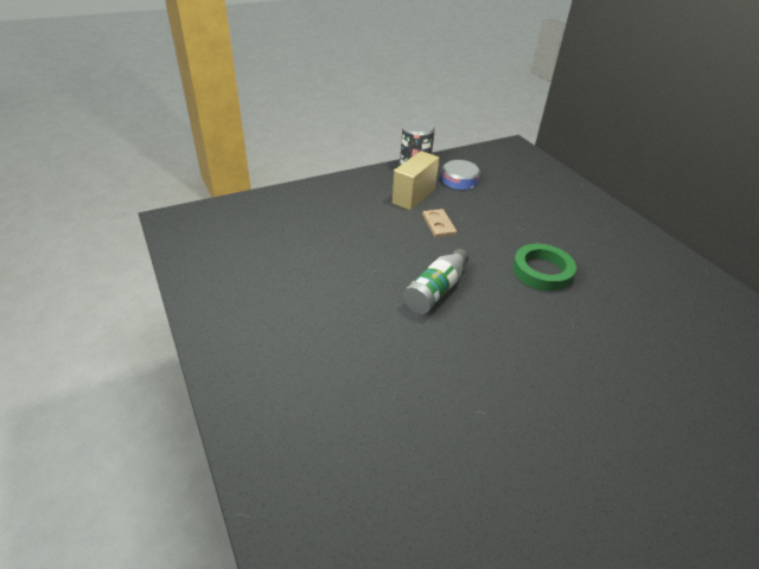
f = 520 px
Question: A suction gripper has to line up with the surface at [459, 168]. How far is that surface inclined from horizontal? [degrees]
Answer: 0 deg

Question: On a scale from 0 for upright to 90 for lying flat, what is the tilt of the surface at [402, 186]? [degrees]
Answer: 0 deg

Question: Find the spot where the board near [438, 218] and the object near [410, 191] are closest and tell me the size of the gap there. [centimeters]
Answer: 3 cm

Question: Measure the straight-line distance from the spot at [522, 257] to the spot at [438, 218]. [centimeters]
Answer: 20 cm

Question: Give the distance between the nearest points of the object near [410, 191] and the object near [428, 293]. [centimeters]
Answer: 19 cm

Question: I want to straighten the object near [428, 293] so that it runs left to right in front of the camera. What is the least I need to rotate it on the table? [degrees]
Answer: 54 deg

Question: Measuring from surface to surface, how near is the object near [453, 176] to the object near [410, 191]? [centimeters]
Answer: 3 cm

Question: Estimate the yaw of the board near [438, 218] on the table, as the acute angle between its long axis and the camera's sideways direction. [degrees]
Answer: 75 deg

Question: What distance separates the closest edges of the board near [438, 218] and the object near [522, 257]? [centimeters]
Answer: 13 cm

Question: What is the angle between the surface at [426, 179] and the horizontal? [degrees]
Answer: 90 deg

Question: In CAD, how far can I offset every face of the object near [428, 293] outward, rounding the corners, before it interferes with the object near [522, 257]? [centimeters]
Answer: 9 cm

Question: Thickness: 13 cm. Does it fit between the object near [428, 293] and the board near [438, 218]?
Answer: no

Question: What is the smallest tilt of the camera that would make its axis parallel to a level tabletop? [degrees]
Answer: 41 deg

